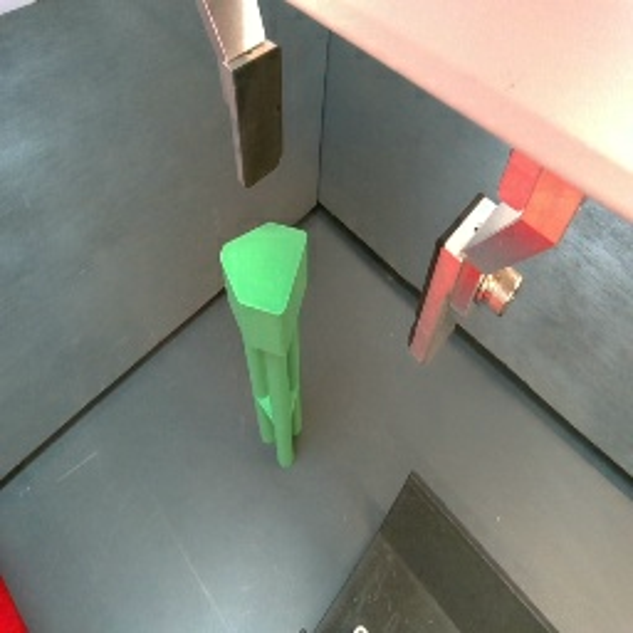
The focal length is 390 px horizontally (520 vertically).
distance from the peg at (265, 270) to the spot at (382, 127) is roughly 23.5 centimeters
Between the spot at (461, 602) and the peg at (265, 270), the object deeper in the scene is the spot at (461, 602).
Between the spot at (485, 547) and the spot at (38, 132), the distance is 38.7 centimeters.
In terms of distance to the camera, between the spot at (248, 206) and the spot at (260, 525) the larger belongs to the spot at (248, 206).
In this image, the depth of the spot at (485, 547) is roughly 26.1 centimeters.
